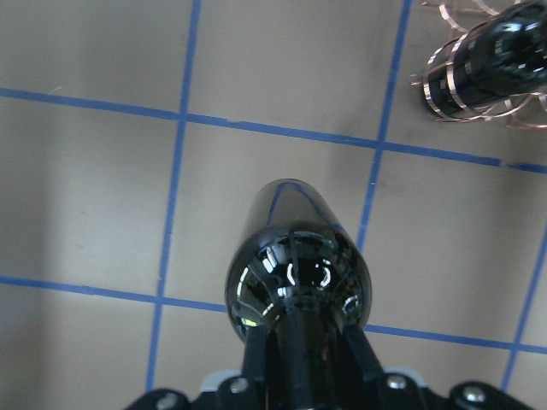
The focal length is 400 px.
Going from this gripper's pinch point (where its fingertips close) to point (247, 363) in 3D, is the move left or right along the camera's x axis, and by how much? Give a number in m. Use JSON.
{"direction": "left", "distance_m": 0.021}

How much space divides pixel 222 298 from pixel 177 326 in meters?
0.072

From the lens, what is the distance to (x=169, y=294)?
20.27 inches

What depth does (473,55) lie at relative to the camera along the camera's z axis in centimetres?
33.7

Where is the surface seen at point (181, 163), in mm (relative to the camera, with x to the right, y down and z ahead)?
(-120, -48, 487)

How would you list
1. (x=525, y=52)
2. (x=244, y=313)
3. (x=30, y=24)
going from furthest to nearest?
(x=30, y=24) > (x=525, y=52) > (x=244, y=313)

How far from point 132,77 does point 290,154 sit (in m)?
0.209

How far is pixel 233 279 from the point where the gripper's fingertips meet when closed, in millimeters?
50

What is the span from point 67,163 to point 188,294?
0.222 metres

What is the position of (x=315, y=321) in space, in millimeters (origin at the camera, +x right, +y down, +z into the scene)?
(14, 45, 150)

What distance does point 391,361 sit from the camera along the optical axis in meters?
0.534

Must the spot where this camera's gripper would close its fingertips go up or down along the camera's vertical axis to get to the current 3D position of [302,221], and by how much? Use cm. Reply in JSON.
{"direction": "up", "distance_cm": 5.0}

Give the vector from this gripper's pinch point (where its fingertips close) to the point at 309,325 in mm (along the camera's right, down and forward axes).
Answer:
(1, -14, -12)

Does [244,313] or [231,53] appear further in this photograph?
[231,53]

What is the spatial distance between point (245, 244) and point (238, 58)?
0.333m

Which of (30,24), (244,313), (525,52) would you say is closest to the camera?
(244,313)

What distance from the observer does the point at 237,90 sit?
473 mm

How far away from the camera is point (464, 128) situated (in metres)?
0.483

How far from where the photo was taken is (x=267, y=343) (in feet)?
0.481

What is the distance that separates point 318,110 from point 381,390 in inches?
15.90

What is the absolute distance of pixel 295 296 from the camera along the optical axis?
167 millimetres

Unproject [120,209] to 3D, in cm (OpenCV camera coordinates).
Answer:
(-19.9, 0.9, 49.6)

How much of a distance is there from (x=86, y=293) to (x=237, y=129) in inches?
11.41

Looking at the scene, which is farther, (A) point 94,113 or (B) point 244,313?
(A) point 94,113

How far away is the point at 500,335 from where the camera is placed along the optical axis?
1.736 ft

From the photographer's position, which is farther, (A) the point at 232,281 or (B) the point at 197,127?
(B) the point at 197,127

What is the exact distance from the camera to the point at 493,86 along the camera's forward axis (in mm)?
333
